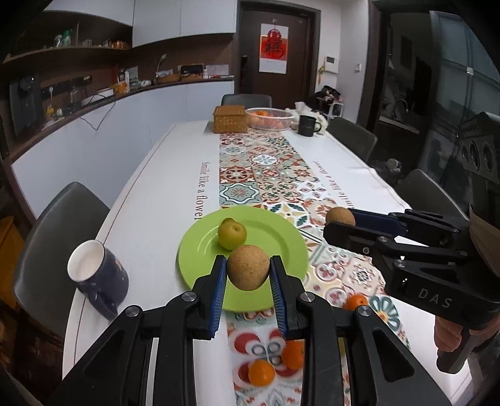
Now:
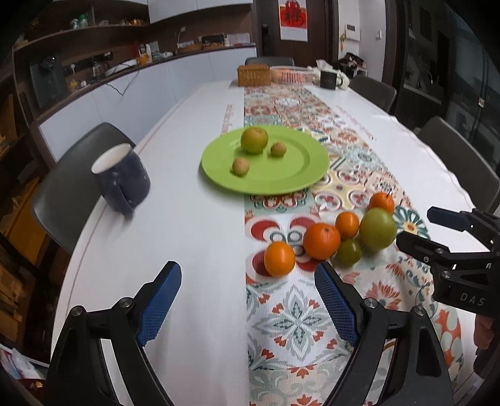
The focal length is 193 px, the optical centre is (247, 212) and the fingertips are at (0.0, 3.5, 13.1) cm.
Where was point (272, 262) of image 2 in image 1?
[255, 378]
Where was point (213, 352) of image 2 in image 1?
out of view
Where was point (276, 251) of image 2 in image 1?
[258, 369]
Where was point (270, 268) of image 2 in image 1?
[253, 381]
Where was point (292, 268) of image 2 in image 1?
[272, 379]
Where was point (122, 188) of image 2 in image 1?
[102, 294]
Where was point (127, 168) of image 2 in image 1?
[105, 272]
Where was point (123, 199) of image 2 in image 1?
[104, 307]
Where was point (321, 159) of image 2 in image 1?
[299, 254]
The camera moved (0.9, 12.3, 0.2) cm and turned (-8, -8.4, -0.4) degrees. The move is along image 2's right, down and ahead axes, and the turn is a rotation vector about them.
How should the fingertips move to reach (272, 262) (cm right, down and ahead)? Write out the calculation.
Same point in image 1: (255, 378)
Lens distortion: too large to triangulate
Depth ≈ 17.8 cm
Right of the camera = (x − centre x) × depth ÷ focal length = (272 − 247) × 17.8 ÷ 193 = 2.3 cm
Down from the camera = (y − centre y) × depth ÷ focal length = (262 − 212) × 17.8 ÷ 193 = 4.6 cm
Offset = (right, down, depth) − fingertips = (2.3, 4.6, 17.8) − (0.0, 3.5, 13.1) = (2.3, 1.1, 4.7) cm
Would the fingertips close on that exact spot? no
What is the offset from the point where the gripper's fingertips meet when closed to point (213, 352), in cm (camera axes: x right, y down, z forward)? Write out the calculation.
Same point in image 1: out of view, so can't triangulate
Depth ≈ 14.4 cm
Right of the camera ≈ -3.2 cm
Down from the camera ≈ 13.2 cm
Offset = (right, down, depth) − fingertips = (-3.2, 13.2, 14.4) − (0.0, 3.5, 13.1) = (-3.2, 9.7, 1.3) cm
Would the fingertips close on that exact spot? no
